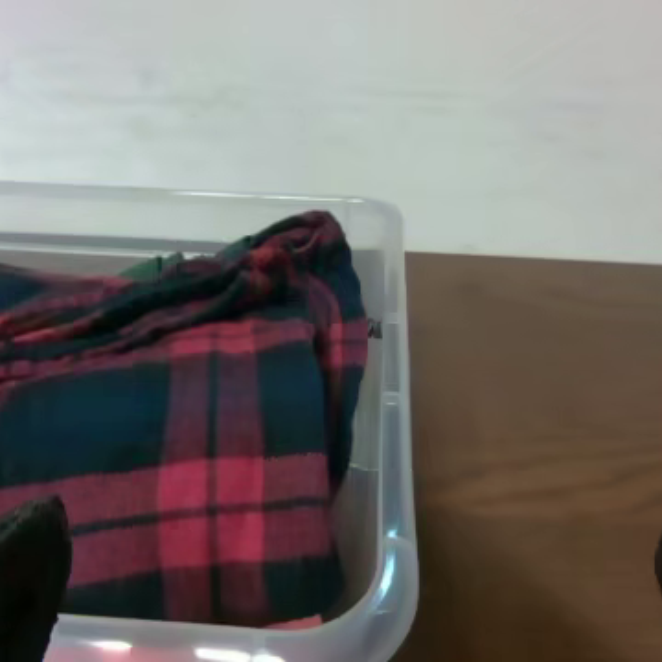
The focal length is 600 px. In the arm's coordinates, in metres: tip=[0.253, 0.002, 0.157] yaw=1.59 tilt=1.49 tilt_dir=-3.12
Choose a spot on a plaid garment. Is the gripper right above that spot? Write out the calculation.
Plaid garment: at (148, 423)
Going straight down, the gripper lands: below the image
Error right in the image ≈ -0.063 m
Error up in the image ≈ 0.070 m
Image right, in the arm's axes = (cos(yaw), sin(yaw)) = (cos(1.59), sin(1.59)) = (-0.019, 1.000)
Image up, in the arm's axes = (-sin(yaw), cos(yaw)) = (-1.000, -0.019)
Move = error right × image right + error up × image up = -0.063 × (-0.019, 1.000) + 0.070 × (-1.000, -0.019) = (-0.069, -0.064) m
Goal = tip + move = (0.253, 0.002) + (-0.069, -0.064) = (0.184, -0.062) m
Distance to move = √((-0.069)² + (-0.064)²) = 0.094 m
Lined up (within 0.02 m)? 0.094 ≥ 0.02, so no
